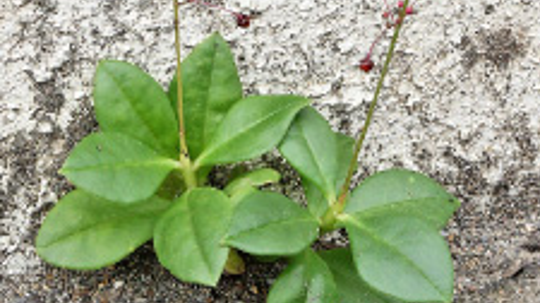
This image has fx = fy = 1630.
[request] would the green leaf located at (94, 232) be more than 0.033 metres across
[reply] No
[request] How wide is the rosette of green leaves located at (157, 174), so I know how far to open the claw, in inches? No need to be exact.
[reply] 3 inches
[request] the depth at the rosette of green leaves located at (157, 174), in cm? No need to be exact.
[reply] 45 centimetres
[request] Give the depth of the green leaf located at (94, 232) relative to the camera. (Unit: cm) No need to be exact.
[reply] 45 centimetres
